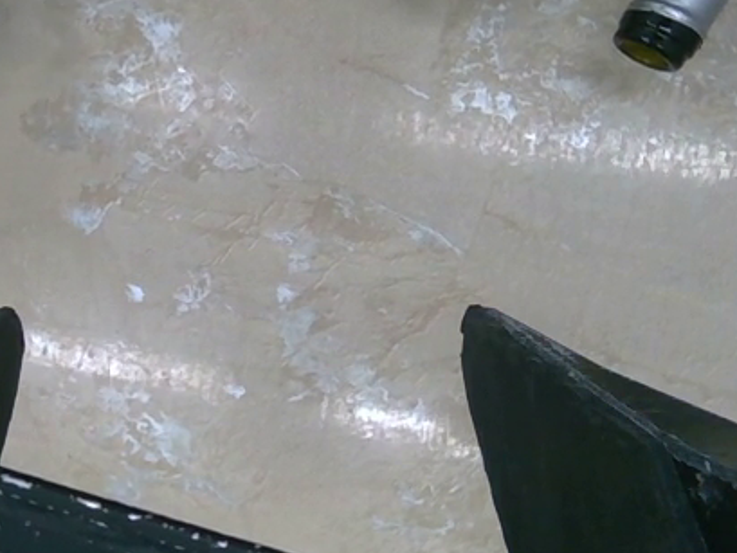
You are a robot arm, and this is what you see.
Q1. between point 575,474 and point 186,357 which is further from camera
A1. Point 186,357

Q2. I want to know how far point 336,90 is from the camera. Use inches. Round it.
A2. About 14 inches

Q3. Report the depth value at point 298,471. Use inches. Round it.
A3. About 15 inches

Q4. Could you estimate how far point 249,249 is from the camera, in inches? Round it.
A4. About 15 inches

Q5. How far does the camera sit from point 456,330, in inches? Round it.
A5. About 14 inches

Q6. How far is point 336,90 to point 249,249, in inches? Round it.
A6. About 3 inches

